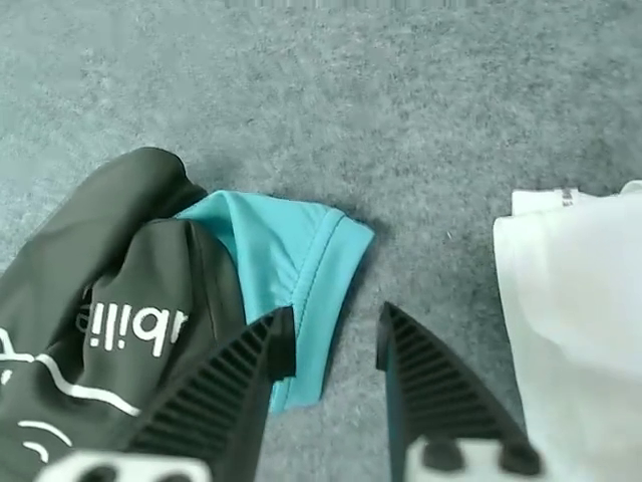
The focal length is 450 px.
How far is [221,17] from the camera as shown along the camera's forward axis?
1.114ft

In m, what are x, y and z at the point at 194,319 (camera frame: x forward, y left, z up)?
(0.193, 0.053, -0.033)

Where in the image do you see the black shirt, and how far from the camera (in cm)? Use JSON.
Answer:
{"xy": [101, 291], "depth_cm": 19.1}

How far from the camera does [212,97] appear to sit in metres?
0.316

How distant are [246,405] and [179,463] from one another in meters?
0.021

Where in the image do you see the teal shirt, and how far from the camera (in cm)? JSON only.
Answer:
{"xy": [292, 261], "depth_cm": 22.0}

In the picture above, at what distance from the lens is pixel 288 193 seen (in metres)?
0.274

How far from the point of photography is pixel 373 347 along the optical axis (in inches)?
9.11

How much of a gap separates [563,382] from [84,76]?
0.385 m

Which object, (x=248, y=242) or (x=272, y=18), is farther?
(x=272, y=18)

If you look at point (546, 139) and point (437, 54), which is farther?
point (437, 54)

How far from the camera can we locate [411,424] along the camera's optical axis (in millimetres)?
85

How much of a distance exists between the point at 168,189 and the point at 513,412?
0.656ft

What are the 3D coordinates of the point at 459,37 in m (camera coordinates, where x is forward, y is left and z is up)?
(0.276, -0.085, 0.124)

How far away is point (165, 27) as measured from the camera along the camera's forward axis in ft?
1.158

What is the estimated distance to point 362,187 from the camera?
26.1cm

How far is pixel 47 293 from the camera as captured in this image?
0.663 feet

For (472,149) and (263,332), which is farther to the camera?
(472,149)

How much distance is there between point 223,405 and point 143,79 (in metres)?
0.314
